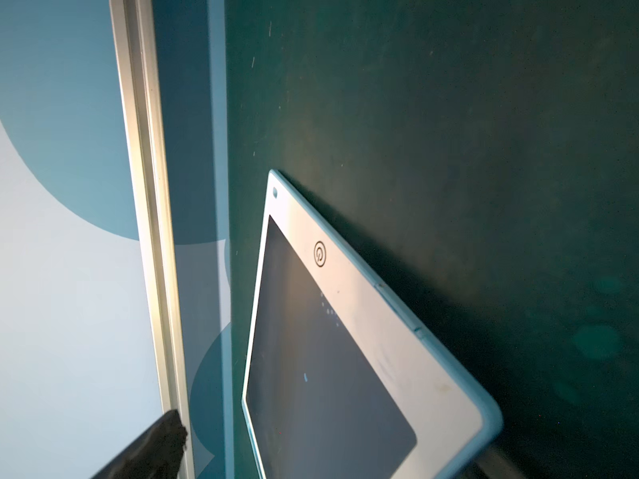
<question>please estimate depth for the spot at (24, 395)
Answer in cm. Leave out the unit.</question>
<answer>28.8</answer>
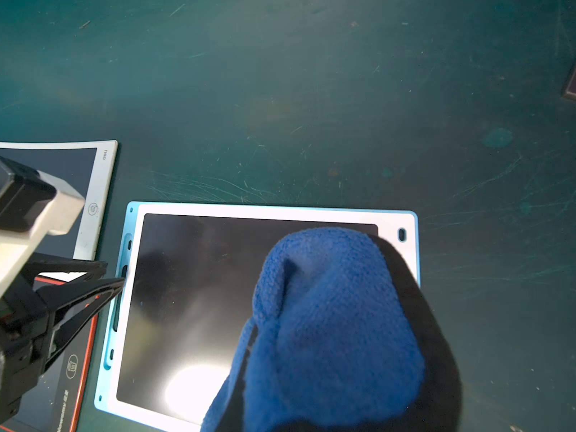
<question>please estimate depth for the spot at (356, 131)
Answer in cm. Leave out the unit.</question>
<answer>23.2</answer>
